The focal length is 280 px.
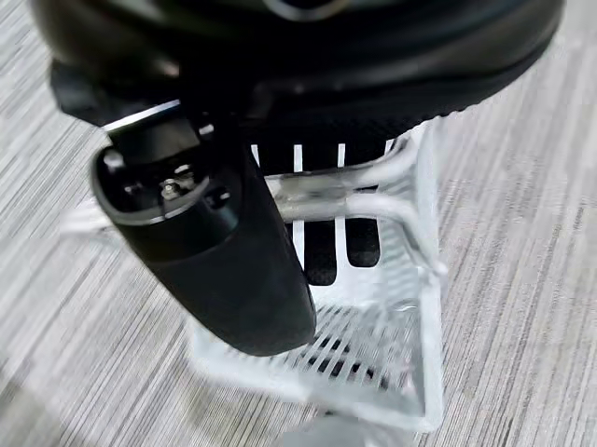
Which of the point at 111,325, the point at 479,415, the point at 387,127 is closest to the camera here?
the point at 387,127

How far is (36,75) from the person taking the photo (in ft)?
3.305

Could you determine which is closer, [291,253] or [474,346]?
[291,253]

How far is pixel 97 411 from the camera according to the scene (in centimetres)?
61.5

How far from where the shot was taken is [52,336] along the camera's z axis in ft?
2.236

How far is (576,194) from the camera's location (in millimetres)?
620

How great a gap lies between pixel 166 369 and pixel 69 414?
0.238 m

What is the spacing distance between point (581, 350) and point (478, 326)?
187 millimetres

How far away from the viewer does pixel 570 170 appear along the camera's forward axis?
0.638m

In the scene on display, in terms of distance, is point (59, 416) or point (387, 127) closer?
point (387, 127)

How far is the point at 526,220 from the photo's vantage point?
61.7 cm

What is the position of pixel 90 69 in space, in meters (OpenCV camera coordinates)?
(-0.036, -0.028, 0.049)

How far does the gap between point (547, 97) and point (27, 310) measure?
1.423 meters

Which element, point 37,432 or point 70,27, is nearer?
point 70,27

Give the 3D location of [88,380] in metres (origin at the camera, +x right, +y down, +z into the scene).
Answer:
(-0.474, 0.337, 0.639)

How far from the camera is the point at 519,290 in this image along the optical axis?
0.576m

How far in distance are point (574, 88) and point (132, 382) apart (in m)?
1.281

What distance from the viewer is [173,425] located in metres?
0.587

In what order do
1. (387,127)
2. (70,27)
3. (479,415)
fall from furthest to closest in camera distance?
(479,415) > (387,127) > (70,27)

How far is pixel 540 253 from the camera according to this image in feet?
1.944

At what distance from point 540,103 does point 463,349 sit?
638 mm

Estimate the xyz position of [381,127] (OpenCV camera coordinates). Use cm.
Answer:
(2.1, -2.7, 7.2)

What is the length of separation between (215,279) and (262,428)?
630 mm
